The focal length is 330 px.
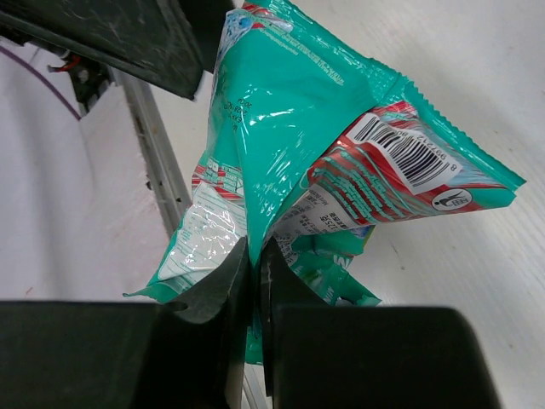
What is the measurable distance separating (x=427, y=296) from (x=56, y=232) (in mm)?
517

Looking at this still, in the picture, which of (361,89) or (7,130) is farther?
(7,130)

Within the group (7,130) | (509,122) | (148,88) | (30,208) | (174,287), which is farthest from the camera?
(7,130)

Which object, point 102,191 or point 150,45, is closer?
point 150,45

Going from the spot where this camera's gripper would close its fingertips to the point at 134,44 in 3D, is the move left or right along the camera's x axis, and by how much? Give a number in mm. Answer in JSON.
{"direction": "left", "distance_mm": 38}

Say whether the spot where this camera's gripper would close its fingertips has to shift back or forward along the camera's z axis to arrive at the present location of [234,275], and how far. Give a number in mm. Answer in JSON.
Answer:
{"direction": "back", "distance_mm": 50}

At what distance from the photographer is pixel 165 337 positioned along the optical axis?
4.3 cm

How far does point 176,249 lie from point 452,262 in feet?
0.560

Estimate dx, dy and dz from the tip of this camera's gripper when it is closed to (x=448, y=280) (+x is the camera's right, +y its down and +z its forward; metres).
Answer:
(0.119, 0.029, 0.064)

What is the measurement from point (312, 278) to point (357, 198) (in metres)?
0.041

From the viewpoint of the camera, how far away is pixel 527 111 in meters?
0.198

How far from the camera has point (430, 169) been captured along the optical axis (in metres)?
0.103

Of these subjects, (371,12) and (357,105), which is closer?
(357,105)

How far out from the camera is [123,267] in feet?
1.301

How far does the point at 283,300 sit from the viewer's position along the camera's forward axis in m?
0.081

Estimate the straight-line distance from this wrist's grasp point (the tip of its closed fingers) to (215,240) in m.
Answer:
0.019

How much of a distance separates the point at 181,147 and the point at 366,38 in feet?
0.690

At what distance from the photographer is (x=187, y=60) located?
106 mm

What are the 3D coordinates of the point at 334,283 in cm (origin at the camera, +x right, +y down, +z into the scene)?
(2.6, 3.2, 14.4)

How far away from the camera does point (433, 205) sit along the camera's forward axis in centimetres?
11.1

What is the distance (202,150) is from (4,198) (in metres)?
0.516

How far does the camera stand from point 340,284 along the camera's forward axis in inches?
5.73

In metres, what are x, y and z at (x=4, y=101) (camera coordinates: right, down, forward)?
(-0.540, -0.217, 0.664)

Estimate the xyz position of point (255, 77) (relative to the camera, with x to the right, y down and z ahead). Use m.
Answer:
(-0.006, -0.045, 0.115)

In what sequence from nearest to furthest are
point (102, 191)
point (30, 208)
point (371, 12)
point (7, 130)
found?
point (371, 12), point (102, 191), point (30, 208), point (7, 130)

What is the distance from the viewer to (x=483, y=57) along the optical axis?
21.3 centimetres

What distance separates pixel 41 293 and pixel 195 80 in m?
0.553
